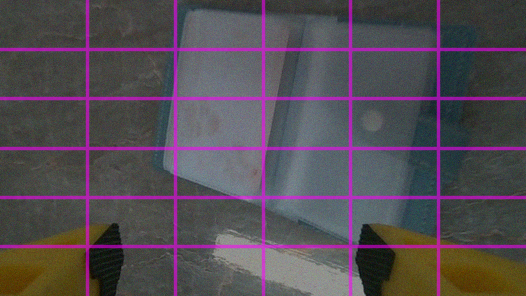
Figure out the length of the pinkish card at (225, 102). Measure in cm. 9.4 centimeters.
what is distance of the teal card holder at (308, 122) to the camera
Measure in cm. 17.4 centimeters.
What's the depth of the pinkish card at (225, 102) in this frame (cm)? 19.3 centimeters.
